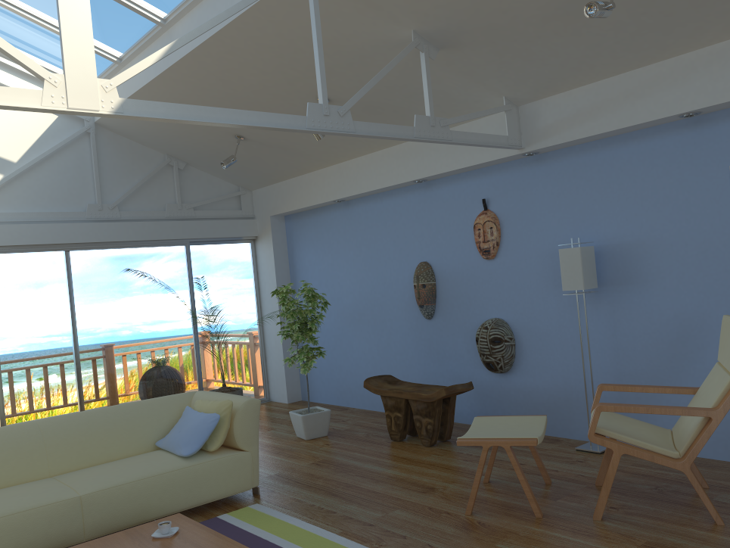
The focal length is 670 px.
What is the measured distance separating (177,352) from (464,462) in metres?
3.84

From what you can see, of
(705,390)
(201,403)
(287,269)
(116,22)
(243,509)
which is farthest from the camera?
(287,269)

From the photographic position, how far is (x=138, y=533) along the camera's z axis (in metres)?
3.34

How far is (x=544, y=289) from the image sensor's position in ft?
17.2

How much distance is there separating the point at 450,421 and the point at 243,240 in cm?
379

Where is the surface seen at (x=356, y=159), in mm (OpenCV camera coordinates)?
(-81, -1118, 6557)

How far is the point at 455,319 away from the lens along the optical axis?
5976 mm

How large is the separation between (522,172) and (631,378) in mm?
1762

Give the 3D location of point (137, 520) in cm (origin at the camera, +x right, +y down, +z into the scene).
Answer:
(-132, 143, 386)

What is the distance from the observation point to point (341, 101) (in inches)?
217

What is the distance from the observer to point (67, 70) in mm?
2972

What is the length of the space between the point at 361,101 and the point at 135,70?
2.54 meters

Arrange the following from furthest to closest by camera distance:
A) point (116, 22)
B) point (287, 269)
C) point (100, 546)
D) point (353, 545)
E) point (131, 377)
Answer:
point (287, 269) → point (131, 377) → point (116, 22) → point (353, 545) → point (100, 546)

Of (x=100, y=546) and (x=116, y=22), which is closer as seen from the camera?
(x=100, y=546)

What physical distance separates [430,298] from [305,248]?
207 centimetres

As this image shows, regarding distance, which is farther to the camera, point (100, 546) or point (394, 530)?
point (394, 530)

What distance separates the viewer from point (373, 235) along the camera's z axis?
675cm

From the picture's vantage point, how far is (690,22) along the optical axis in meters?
3.84

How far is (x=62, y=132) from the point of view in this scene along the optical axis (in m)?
6.79

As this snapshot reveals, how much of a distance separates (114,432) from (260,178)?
3842 millimetres

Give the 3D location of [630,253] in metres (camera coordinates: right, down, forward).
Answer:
(1.84, -0.14, 4.67)

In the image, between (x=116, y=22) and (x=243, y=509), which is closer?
(x=243, y=509)

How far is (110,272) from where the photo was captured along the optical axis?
6.98 meters
